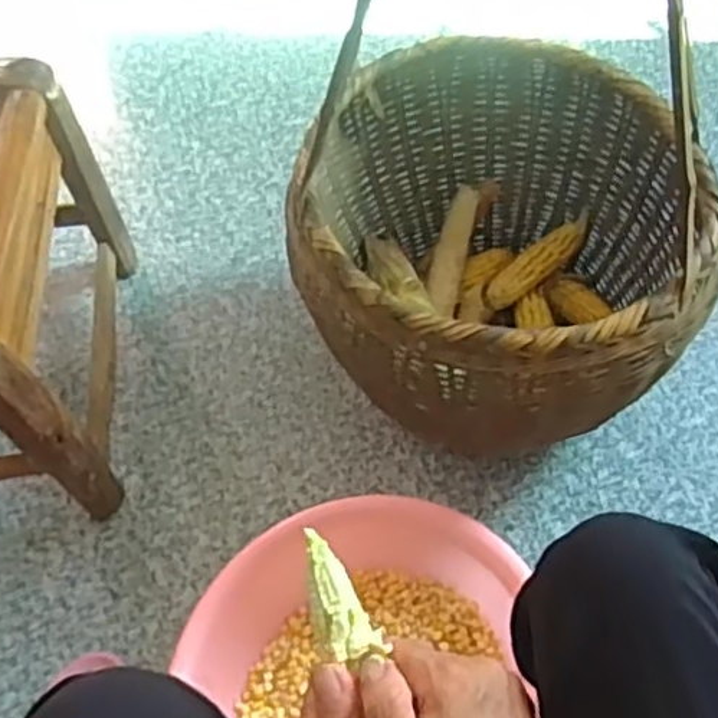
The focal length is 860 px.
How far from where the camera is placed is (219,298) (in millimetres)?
1084

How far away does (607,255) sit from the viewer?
987 mm

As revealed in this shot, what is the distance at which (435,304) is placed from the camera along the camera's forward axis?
0.935 meters

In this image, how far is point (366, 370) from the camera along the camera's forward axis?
750mm

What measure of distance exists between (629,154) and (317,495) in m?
0.499

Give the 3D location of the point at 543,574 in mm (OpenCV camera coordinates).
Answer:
(98, 112, 453)

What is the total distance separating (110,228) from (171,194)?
0.176 m

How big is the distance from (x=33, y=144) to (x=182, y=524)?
1.311 feet

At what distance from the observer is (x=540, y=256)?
980 millimetres

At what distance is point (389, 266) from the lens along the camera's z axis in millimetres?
929

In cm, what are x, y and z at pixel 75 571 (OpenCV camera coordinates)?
(-27.3, 20.6, 92.3)

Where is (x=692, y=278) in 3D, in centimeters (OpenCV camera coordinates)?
(27.1, -6.5, 66.8)

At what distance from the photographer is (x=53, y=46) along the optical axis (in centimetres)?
143.6

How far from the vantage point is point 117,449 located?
989 millimetres

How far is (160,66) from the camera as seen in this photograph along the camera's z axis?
1.333 metres
